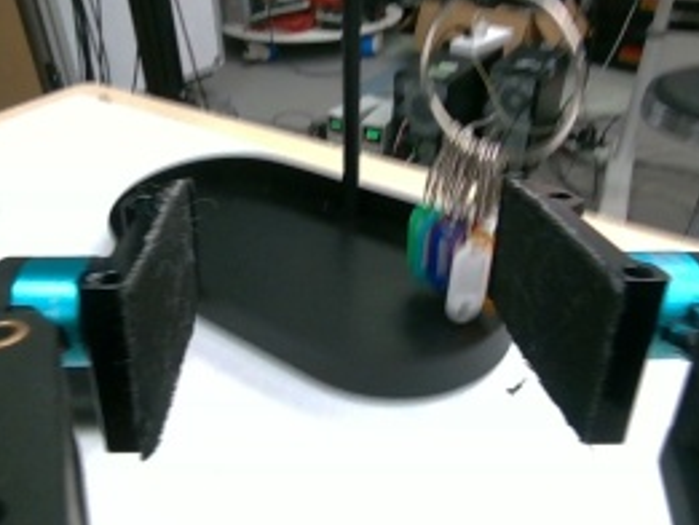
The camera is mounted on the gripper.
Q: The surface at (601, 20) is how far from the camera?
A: 2.704 m
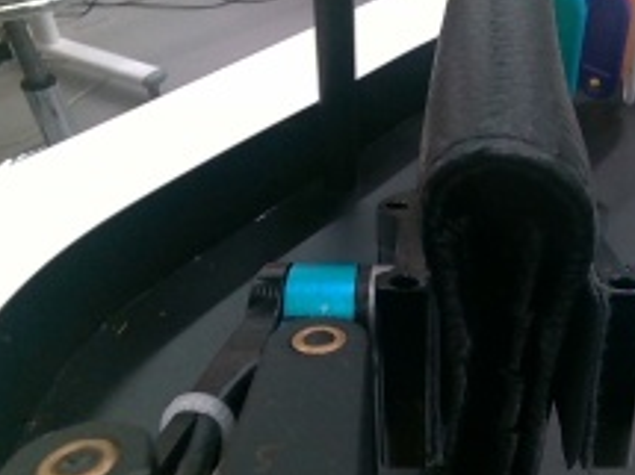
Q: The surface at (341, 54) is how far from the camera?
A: 0.197 m
